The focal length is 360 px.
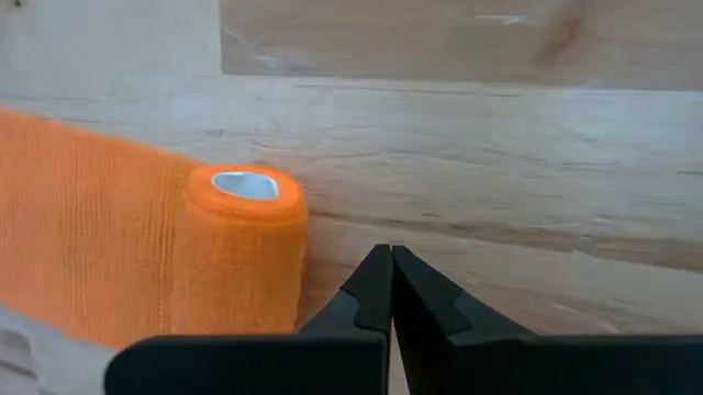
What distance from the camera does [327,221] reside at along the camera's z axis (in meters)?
0.118

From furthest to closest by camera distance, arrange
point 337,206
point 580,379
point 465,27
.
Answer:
point 337,206
point 465,27
point 580,379

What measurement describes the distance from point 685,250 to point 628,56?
51 mm

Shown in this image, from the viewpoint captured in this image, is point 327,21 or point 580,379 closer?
point 580,379

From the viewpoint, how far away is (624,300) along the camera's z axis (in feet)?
0.316

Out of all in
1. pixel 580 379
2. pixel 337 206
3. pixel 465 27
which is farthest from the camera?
pixel 337 206

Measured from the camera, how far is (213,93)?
0.120 metres

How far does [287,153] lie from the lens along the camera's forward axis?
11.7 cm

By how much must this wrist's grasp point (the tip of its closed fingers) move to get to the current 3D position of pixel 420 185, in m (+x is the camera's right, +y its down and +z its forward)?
(0.008, -0.023, -0.003)

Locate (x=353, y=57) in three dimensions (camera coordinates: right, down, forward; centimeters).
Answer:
(-0.1, -4.1, 10.3)

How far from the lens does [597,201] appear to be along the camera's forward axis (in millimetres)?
93

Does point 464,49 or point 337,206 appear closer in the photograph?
point 464,49

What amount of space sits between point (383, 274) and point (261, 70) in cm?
7.5

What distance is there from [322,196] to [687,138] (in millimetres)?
97

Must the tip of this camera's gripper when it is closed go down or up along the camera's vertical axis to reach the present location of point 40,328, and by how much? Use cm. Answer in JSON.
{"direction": "down", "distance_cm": 4.9}

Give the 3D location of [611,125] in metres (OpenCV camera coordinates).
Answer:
(0.064, -0.019, 0.088)

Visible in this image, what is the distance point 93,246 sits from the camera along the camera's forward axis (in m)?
0.151

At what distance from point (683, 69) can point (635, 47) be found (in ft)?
0.037

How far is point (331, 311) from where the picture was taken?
0.215ft

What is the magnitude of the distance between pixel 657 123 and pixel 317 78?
89mm

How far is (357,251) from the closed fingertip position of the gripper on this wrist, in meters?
0.013

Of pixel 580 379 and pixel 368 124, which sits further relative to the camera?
pixel 368 124

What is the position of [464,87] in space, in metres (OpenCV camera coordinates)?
(0.029, -0.031, 0.096)

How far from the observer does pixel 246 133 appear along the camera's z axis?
12.0 centimetres

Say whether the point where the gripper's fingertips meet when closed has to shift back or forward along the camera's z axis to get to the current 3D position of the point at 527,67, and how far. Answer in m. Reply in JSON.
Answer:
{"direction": "back", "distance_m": 0.019}

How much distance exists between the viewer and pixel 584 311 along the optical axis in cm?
10.0

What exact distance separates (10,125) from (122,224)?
6.9 cm
